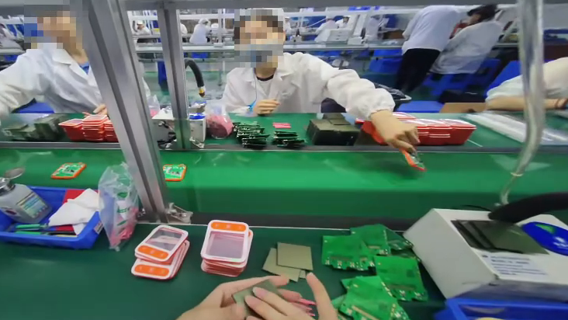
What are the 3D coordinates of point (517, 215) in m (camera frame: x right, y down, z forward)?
(0.319, 0.106, 0.470)

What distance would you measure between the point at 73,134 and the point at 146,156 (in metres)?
0.640

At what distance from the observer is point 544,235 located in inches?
17.60

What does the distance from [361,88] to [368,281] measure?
72.1cm

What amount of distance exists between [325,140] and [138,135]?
643 millimetres

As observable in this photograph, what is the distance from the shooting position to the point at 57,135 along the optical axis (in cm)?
68.4

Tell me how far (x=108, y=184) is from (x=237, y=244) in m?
0.217

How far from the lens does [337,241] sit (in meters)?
0.482

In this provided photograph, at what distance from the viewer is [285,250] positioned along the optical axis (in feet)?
1.425

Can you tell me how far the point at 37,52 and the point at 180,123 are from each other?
77.3 cm

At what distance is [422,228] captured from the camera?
1.568ft

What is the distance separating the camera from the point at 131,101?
0.830 feet

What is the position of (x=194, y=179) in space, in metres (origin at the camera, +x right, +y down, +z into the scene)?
(-0.336, 0.097, 0.887)

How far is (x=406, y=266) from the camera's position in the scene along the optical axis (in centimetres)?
44.6

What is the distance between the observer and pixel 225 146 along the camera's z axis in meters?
0.766

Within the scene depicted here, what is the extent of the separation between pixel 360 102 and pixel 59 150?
102.2 cm

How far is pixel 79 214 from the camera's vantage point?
14.27 inches

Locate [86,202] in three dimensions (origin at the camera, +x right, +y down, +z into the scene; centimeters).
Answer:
(-35.3, 10.2, 37.0)
